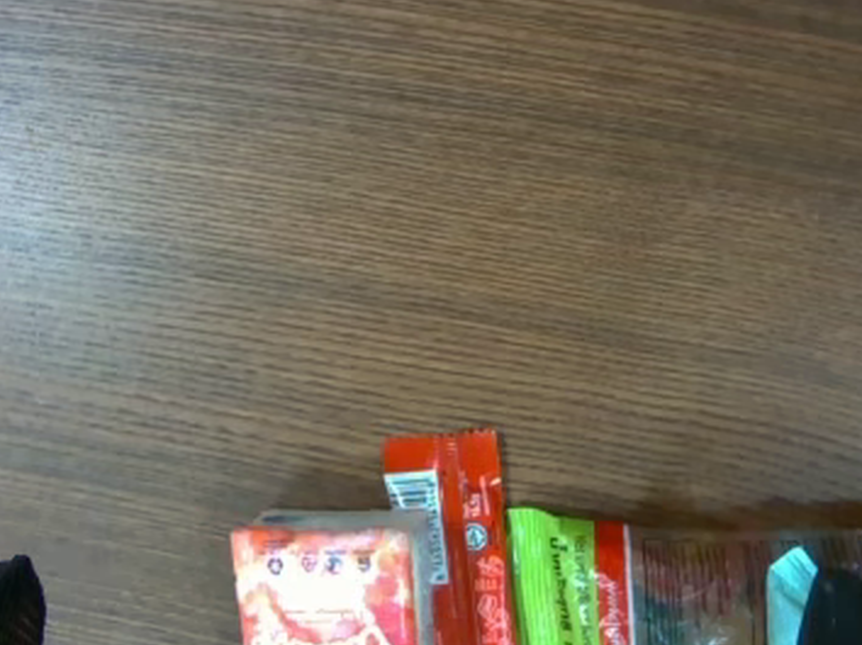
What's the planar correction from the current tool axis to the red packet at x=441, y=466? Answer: right by 0.2 inches and down by 2.7 inches
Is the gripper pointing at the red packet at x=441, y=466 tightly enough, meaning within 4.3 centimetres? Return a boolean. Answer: false
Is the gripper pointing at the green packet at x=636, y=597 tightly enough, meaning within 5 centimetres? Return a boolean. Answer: false
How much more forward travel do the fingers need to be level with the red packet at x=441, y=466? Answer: 4.9 inches
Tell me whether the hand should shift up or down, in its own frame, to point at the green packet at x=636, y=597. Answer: down
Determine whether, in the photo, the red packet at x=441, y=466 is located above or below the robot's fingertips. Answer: above
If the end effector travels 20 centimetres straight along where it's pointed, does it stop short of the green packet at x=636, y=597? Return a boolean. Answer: false
